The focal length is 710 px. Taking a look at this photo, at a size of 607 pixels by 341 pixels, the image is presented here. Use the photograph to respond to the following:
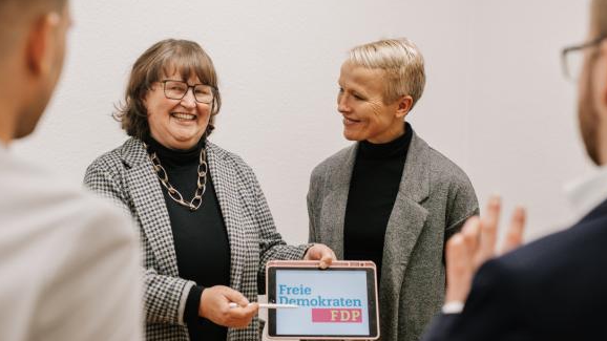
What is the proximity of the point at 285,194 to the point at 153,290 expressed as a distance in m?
1.19

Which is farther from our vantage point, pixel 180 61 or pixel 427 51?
pixel 427 51

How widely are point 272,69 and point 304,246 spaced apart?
3.20 ft

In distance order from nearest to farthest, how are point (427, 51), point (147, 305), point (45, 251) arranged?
point (45, 251), point (147, 305), point (427, 51)

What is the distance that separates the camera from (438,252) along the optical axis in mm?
2142

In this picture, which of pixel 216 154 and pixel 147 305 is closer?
pixel 147 305

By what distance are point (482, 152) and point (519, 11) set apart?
656 mm

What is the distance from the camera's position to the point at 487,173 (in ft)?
10.9

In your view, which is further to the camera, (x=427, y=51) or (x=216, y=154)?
(x=427, y=51)

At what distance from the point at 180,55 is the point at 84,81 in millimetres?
637

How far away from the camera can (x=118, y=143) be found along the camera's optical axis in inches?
102

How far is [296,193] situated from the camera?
9.63 ft

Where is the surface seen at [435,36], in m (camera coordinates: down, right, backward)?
(-0.62, 0.61, -3.30)

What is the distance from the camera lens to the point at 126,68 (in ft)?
8.56

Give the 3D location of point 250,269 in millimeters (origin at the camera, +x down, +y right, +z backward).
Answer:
(283, -152, -2038)

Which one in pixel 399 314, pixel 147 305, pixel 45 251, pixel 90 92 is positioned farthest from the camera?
pixel 90 92

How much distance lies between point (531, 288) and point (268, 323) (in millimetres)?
1274

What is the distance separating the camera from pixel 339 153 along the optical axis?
2.35 m

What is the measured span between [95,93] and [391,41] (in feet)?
3.51

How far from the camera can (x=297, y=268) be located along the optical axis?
6.46 feet

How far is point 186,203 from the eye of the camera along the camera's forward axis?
1999 millimetres

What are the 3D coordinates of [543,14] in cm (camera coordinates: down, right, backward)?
(-67, 102, -305)

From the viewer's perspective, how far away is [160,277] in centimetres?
182
